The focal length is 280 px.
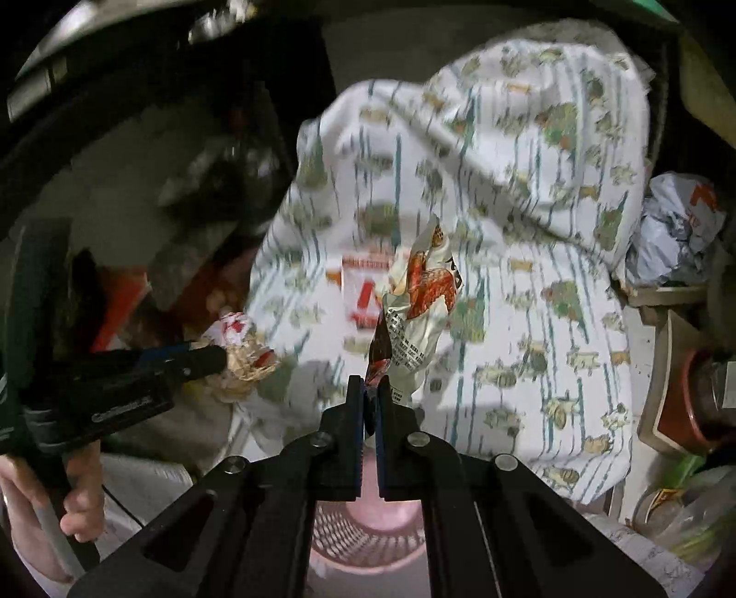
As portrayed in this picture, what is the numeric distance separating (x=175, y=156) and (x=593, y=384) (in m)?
1.122

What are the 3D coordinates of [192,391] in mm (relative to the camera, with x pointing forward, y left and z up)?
(540, 404, -188)

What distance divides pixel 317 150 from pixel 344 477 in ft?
1.114

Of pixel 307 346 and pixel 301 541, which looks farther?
pixel 307 346

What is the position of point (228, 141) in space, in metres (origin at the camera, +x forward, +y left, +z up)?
(0.597, 0.376, 0.454)

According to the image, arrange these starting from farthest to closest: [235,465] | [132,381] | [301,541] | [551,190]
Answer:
[551,190]
[132,381]
[235,465]
[301,541]

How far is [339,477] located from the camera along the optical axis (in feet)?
0.230

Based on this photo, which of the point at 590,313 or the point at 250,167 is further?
the point at 250,167

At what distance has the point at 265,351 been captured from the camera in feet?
0.663

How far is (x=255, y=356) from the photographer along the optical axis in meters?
0.194

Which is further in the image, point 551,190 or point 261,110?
point 261,110

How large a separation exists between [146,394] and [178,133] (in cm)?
94.1

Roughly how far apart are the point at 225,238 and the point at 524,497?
727mm

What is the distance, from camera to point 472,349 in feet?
1.055

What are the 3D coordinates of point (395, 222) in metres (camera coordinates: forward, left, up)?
(0.381, -0.039, 0.122)

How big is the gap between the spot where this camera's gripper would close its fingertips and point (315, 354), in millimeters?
242

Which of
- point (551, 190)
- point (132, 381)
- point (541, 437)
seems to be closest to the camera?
point (132, 381)

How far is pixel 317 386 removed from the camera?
329 mm

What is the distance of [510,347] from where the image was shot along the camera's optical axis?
0.312 metres

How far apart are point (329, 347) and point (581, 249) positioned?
1.352 feet

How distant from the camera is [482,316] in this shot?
34.9 cm

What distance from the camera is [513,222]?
1.305ft

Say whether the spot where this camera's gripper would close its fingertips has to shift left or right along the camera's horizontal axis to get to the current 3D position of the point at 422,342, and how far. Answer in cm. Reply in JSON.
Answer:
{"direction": "right", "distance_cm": 2.4}

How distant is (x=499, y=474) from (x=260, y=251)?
47.7 cm

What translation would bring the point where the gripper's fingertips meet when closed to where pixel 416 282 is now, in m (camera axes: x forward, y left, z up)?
(0.001, -0.022, 0.049)

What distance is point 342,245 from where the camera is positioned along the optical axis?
1.466ft

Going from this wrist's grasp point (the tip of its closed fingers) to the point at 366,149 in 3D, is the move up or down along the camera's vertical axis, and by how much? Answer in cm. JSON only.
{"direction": "up", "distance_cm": 23.4}
